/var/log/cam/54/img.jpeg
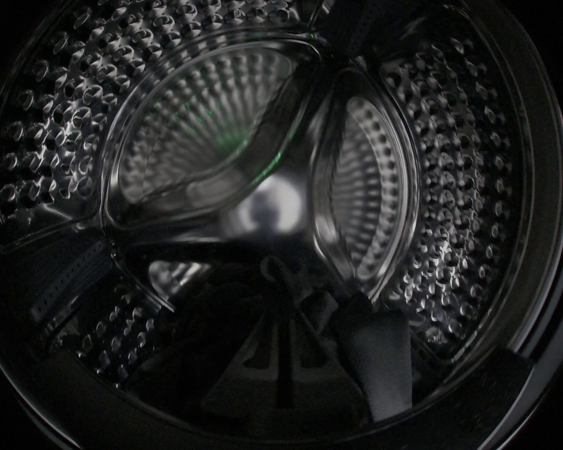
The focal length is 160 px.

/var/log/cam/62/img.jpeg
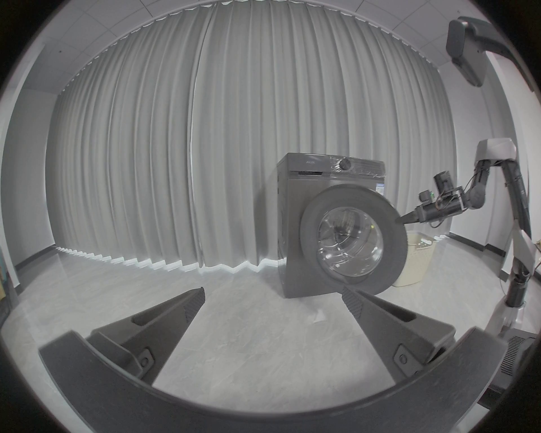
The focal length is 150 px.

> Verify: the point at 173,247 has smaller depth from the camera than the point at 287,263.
Nope.
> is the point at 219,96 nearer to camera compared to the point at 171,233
Yep.
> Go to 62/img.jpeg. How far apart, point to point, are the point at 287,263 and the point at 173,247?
1.019 meters.
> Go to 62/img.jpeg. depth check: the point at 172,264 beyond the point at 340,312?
Yep.
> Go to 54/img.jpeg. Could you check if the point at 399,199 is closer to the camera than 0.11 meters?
Nope.
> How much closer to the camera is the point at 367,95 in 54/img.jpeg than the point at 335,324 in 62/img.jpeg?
0.451 meters.
